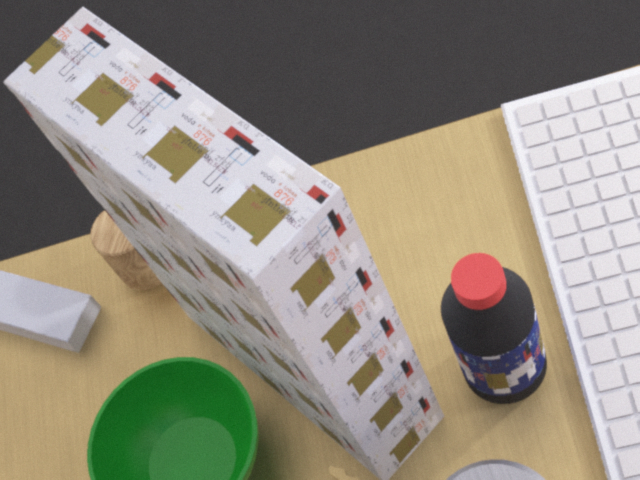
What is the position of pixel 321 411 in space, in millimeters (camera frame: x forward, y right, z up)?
(742, 1, -103)

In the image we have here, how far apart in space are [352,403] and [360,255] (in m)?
0.12

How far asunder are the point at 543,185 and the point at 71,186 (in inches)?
53.20

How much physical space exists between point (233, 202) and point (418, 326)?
0.983 feet

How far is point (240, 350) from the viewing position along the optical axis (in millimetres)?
810

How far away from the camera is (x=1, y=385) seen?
903mm

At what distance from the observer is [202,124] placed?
23.60 inches

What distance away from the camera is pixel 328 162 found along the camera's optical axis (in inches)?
36.47

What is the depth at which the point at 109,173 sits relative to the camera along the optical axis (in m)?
0.62

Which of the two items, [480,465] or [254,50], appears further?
[254,50]

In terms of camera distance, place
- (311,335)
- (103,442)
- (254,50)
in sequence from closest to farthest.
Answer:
(311,335)
(103,442)
(254,50)

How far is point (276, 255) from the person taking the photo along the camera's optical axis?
554mm

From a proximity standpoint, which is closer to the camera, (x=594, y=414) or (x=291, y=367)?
(x=291, y=367)

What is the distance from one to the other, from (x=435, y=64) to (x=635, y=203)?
3.970ft

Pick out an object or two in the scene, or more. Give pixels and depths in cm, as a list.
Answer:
- bottle (494, 330): 71.8 cm

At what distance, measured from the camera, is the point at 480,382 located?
0.78m

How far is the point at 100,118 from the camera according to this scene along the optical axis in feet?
2.03

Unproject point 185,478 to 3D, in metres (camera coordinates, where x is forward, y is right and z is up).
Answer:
(0.826, -0.090, -0.159)
